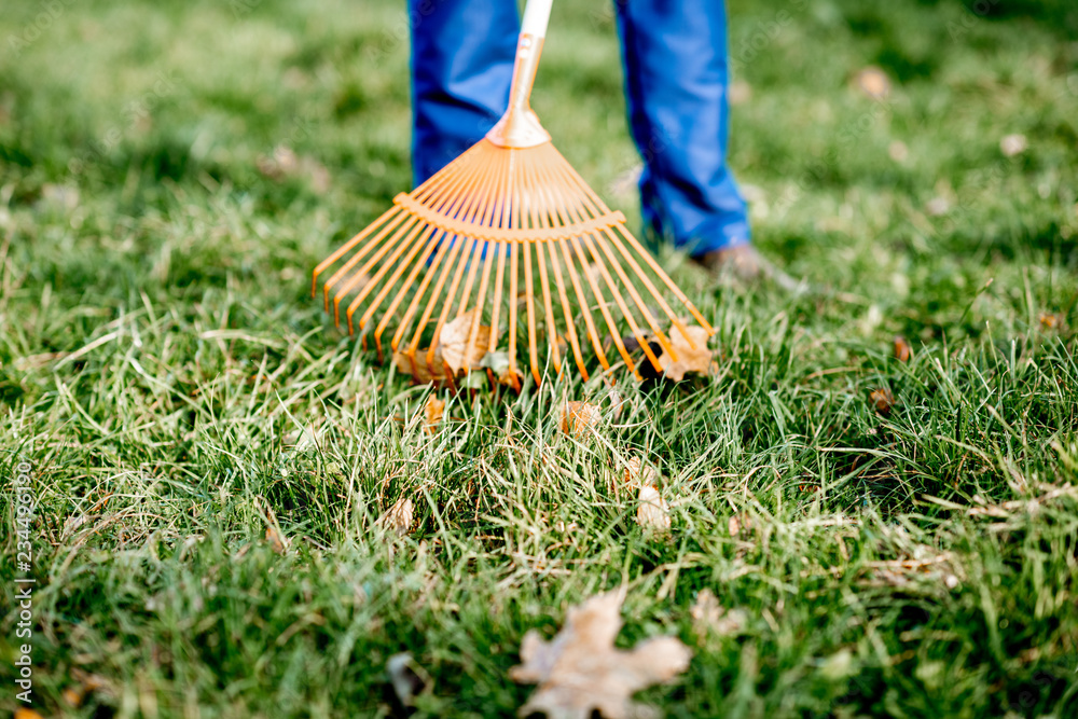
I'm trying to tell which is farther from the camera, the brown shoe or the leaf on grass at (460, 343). brown shoe
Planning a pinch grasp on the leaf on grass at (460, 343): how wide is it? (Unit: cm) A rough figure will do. 7
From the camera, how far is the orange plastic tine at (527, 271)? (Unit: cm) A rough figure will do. 101
